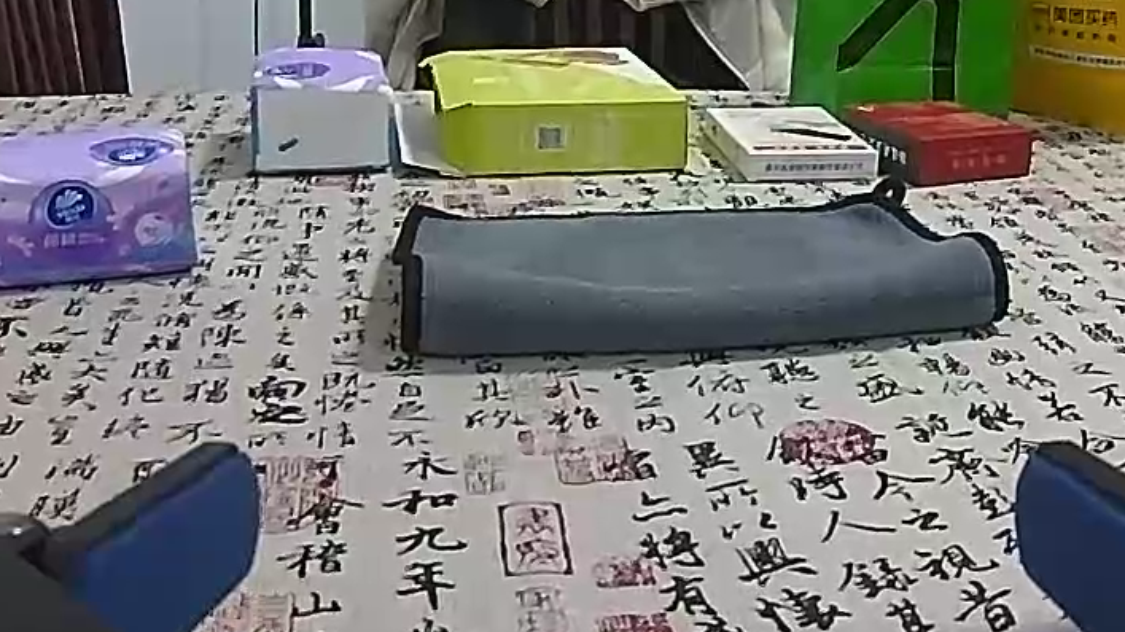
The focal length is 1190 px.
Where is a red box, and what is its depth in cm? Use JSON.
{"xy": [934, 144], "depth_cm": 81.2}
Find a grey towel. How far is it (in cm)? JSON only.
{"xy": [855, 266], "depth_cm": 56.9}
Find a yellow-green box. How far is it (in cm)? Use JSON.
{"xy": [509, 109], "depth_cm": 79.5}
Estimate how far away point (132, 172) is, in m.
0.573
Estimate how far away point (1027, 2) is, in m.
1.007
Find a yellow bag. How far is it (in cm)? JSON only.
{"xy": [1121, 15], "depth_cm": 96.2}
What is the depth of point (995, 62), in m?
0.987
